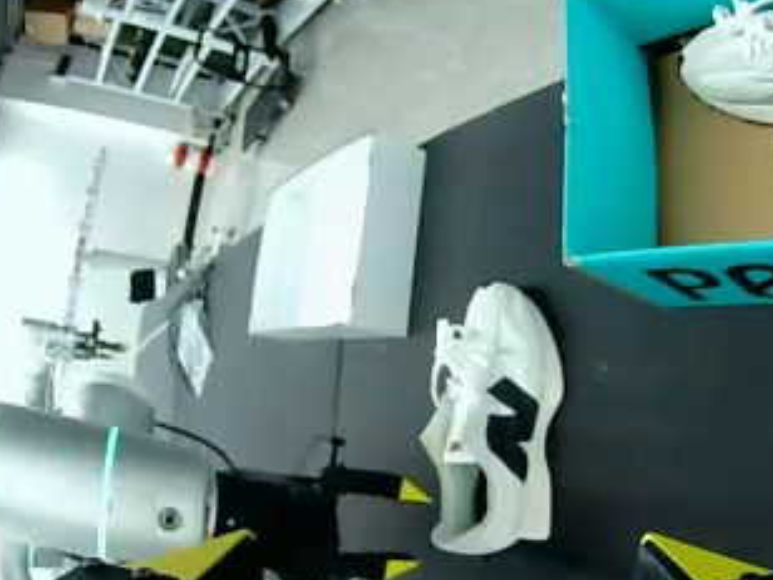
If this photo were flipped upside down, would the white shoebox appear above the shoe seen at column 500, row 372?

no

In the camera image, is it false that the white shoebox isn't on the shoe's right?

no

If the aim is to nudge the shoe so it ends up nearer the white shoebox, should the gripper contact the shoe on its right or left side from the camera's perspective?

right

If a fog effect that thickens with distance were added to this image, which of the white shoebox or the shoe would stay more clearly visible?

the shoe

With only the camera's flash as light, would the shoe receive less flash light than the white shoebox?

no

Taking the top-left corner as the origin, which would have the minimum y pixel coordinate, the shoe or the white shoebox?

the white shoebox

